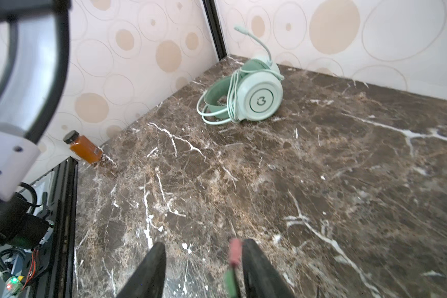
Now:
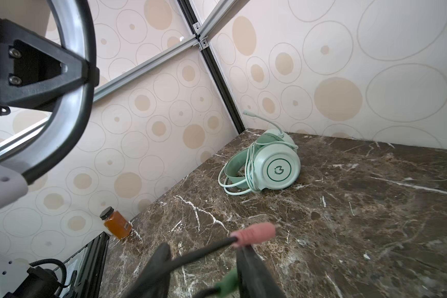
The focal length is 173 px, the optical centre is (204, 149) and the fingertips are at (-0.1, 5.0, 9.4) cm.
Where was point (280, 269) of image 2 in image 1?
[250, 187]
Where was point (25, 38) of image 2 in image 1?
out of view
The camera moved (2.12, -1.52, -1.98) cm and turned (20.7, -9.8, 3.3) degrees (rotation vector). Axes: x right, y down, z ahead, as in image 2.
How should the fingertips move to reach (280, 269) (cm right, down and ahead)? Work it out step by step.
Match in image 1: (250, 187)
Lens distortion: small
Corrected for the turn = (250, 187) rotated by (-20.7, 9.8, -3.3) degrees = (300, 263)
Disparity in x = 300 − 280 = 20 px
Pixels from centre = 300 − 204 = 96 px
Depth = (focal length × move right − pixels from centre × move ahead) / disparity = (173 × 2.12 − 96 × (-1.98)) / 20 = (366.76 − (-190.08)) / 20 = 556.84 / 20 = 27.8 cm
Right of the camera ≈ 12.2 cm
Down from the camera ≈ 17.9 cm
Offset = (right, down, depth) − fingertips = (12.2, 17.9, 27.8) − (-0.1, 5.0, 9.4) = (12.3, 12.9, 18.4) cm
Between the fingers? no
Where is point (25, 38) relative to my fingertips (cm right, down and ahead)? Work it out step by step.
Match in image 1: out of view, so can't triangulate
Depth by eye ≈ 14.2 cm
Right of the camera ≈ -14.7 cm
Down from the camera ≈ -8.5 cm
Offset = (right, down, depth) − fingertips = (-14.7, -8.5, 14.2) − (-0.1, 5.0, 9.4) = (-14.6, -13.5, 4.8) cm
Between the fingers? no
